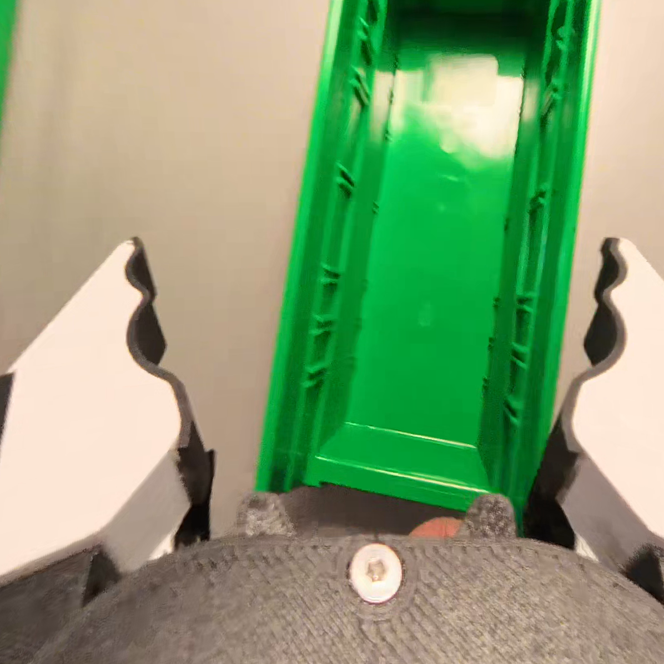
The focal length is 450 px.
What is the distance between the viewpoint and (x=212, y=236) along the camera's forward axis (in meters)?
0.30

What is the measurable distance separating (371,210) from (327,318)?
0.257 feet

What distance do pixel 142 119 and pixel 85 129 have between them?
0.143ft

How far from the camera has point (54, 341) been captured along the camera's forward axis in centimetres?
9.3

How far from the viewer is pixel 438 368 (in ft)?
0.86

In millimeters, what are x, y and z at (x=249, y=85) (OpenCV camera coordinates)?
(-54, -165, 283)

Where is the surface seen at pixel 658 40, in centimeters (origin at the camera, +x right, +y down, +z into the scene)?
(19.0, -17.0, 21.9)

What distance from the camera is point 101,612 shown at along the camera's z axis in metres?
0.06

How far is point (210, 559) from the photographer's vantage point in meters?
0.06

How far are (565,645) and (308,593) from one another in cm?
2.7

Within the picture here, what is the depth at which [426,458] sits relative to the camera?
0.24 meters

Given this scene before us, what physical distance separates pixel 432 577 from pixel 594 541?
1.17 inches

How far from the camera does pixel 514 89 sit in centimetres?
24.0

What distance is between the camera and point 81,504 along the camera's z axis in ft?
0.22

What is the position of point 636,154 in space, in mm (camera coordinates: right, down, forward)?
(176, -103, 228)

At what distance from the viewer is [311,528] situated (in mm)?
291

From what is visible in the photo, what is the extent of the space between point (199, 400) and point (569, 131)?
258 mm
